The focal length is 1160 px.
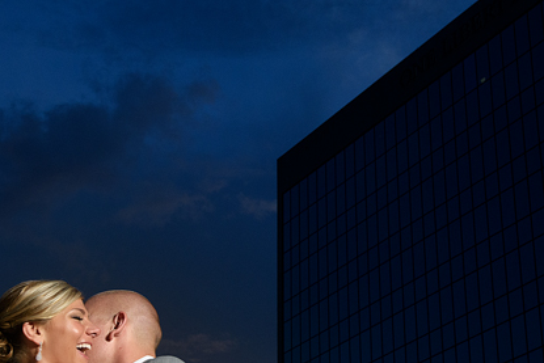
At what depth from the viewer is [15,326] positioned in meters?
7.14

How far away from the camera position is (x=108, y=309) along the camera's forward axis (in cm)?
731

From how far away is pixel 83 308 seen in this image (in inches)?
289

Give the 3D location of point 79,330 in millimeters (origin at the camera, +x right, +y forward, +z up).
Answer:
(-1189, 7186, -923)

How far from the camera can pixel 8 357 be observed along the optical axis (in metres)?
7.13

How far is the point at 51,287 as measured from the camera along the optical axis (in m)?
7.22

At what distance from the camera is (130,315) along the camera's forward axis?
7278 mm

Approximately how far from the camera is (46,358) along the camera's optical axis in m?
7.13

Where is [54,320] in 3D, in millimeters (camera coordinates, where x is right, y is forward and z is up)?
(-1338, 7169, -856)

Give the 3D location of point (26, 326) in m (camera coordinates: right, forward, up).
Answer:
(-1.50, 7.13, -0.89)

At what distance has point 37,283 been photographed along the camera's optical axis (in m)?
7.16

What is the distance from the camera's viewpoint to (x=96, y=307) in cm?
738
